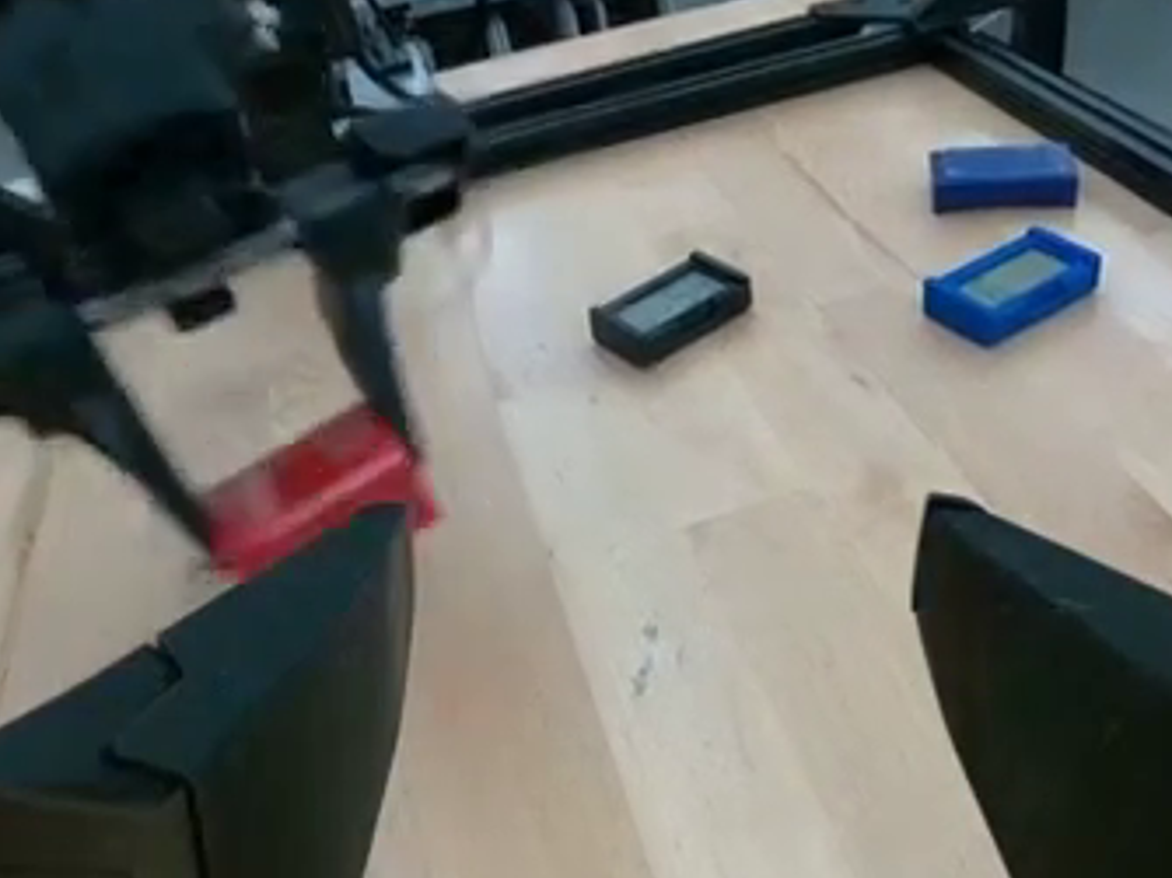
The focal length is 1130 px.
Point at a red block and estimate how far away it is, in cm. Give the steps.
Location: (348, 470)
Edges: (215, 518), (410, 460)
Size in pixels = sqrt((410 - 215)**2 + (518 - 460)**2) = 203 px
Real size ~ 5.4 cm
Distance from the camera = focal length * real size / size in pixels = 1130 * 5.4 / 203 = 30.1 cm
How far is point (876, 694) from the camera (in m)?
0.31
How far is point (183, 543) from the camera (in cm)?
41.2
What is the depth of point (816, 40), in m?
0.67
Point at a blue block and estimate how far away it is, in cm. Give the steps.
Location: (984, 173)
Edges: (931, 181), (1074, 174)
Size in pixels = sqrt((1074 - 931)**2 + (181 - 174)**2) = 143 px
Real size ~ 5.9 cm
Distance from the camera = focal length * real size / size in pixels = 1130 * 5.9 / 143 = 46.6 cm
